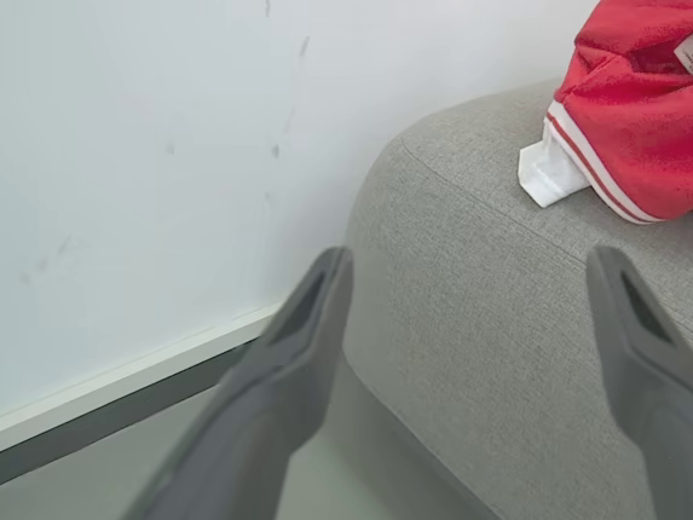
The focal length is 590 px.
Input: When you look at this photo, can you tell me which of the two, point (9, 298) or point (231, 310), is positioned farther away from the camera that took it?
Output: point (231, 310)
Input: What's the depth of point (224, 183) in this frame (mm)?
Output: 538 mm
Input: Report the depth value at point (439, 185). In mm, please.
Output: 403 mm
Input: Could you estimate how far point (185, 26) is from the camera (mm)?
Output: 450 mm
